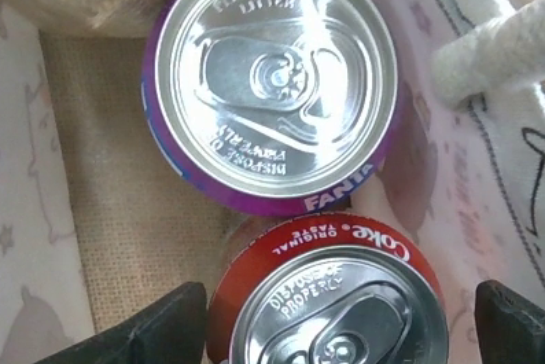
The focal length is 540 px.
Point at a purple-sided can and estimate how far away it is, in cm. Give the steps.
Position in the image: (271, 74)
Endpoints: (142, 83), (397, 83)
Size in the image = 397 − 142 = 255 px
True size ≈ 5.8 cm
Distance = focal length × true size ÷ size in the image = 540 × 5.8 ÷ 255 = 12.3 cm
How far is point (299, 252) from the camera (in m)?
0.127
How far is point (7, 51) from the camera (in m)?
0.174
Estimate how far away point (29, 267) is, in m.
0.185
